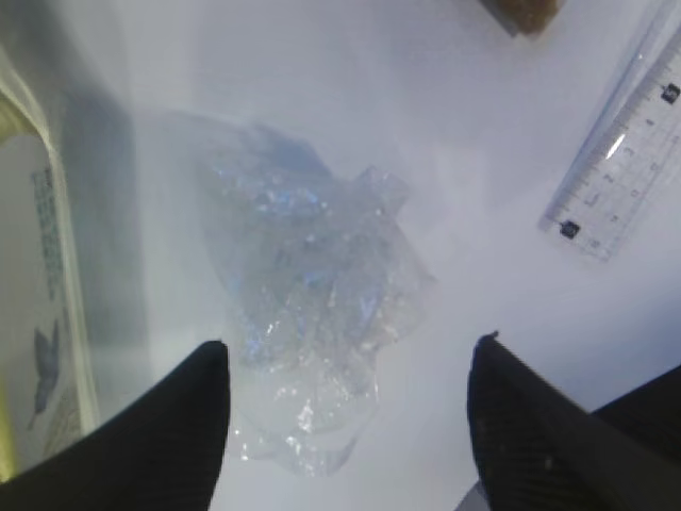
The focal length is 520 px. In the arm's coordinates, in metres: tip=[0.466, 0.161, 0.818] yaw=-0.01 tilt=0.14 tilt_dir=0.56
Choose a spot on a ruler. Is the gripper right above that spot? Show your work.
Ruler: at (628, 160)
Where the gripper would land: (330, 290)
Error right in the picture ≈ 0.097 m
Error up in the picture ≈ 0.041 m
Picture right, in the arm's axes = (cos(yaw), sin(yaw)) = (cos(-0.01), sin(-0.01)) = (1.000, -0.010)
Picture up, in the arm's axes = (-sin(yaw), cos(yaw)) = (0.010, 1.000)
Move = error right × picture right + error up × picture up = 0.097 × (1.000, -0.010) + 0.041 × (0.010, 1.000) = (0.097, 0.040) m
Goal = tip + move = (0.466, 0.161) + (0.097, 0.040) = (0.563, 0.201) m
Length of the move = √(0.097² + 0.040²) = 0.105 m
Lined up (within 0.02 m)? 0.105 ≥ 0.02, so no
